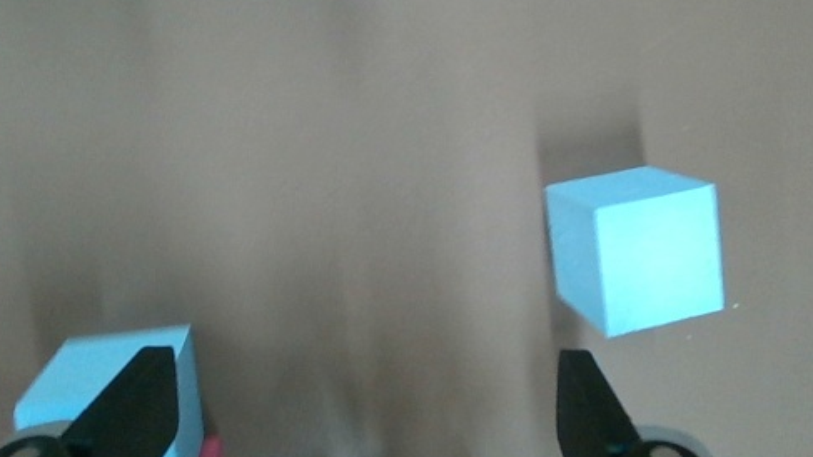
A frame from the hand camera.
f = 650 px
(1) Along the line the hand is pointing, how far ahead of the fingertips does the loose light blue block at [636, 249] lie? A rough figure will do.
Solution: 13 centimeters.
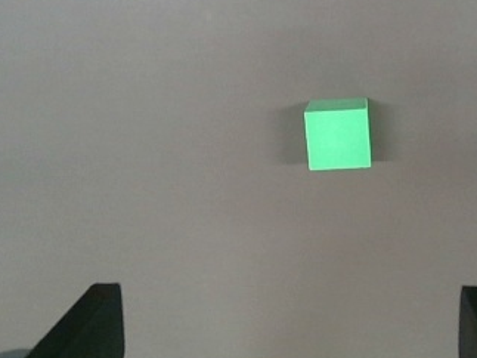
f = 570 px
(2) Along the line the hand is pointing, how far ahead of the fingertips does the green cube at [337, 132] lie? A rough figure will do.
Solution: 40 centimeters.
